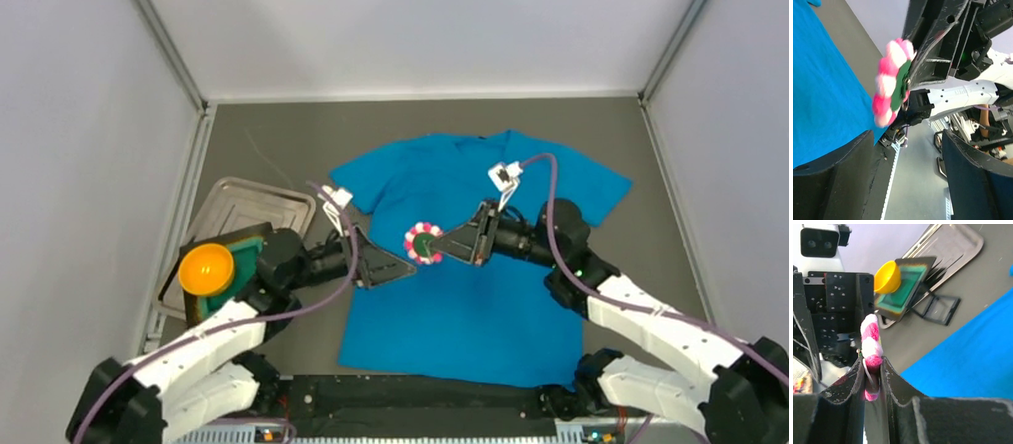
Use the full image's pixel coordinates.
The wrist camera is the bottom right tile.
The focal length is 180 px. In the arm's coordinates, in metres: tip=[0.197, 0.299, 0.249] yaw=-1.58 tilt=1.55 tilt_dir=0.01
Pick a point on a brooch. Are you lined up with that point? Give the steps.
Brooch: pixel (871, 338)
Going straight down, the gripper lands at: (982, 413)
Offset right in the picture ≈ 0.020 m (measured in the arm's xy plane; from this camera angle, the point appears left of the landing spot)
Offset up in the picture ≈ -0.001 m
Picture right, in the arm's axes = (cos(yaw), sin(yaw)) = (cos(-1.58), sin(-1.58)) = (-0.009, -1.000)
Picture up, in the arm's axes = (-sin(yaw), cos(yaw)) = (1.000, -0.009)
Move = offset right × picture right + offset up × picture up = 0.020 × (-0.009, -1.000) + (-0.001) × (1.000, -0.009) = (-0.001, -0.020) m
New position = tip + move = (0.197, 0.299) + (-0.001, -0.020) = (0.196, 0.279) m
Distance to move = √((-0.001)² + (-0.020)²) = 0.02002 m
Lined up (within 0.02 m)? 0.02002 ≥ 0.02, so no
